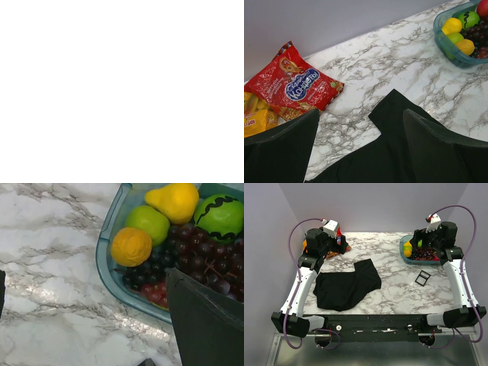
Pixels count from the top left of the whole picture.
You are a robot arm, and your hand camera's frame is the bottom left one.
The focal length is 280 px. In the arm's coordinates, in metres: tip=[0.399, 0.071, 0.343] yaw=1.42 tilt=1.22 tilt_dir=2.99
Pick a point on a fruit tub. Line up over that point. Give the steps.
Fruit tub: at (193, 244)
Where the gripper would land: (92, 319)
Error right in the image ≈ 0.148 m
Error up in the image ≈ 0.097 m
Image right, in the arm's axes = (cos(yaw), sin(yaw)) = (cos(1.42), sin(1.42)) = (0.150, 0.989)
Image up, in the arm's axes = (-sin(yaw), cos(yaw)) = (-0.989, 0.150)
Move = error right × image right + error up × image up = 0.148 × (0.150, 0.989) + 0.097 × (-0.989, 0.150) = (-0.074, 0.161) m
Goal = tip + move = (0.399, 0.071) + (-0.074, 0.161) = (0.325, 0.232) m
Distance to move = √((-0.074)² + 0.161²) = 0.177 m
Lined up before the move (within 0.02 m)? 0.177 ≥ 0.02, so no
